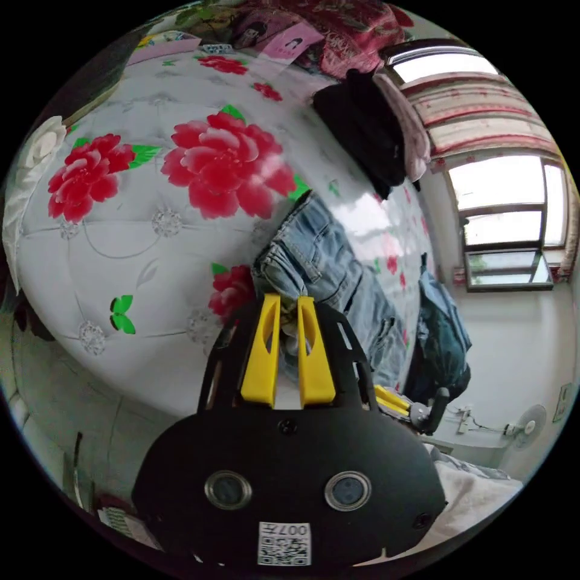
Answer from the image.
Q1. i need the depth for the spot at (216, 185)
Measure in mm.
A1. Its depth is about 178 millimetres.

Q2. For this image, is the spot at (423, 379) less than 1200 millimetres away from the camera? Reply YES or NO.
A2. YES

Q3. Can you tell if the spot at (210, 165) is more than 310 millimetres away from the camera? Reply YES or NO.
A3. NO

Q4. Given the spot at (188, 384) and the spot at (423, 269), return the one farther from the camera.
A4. The spot at (423, 269) is deeper.

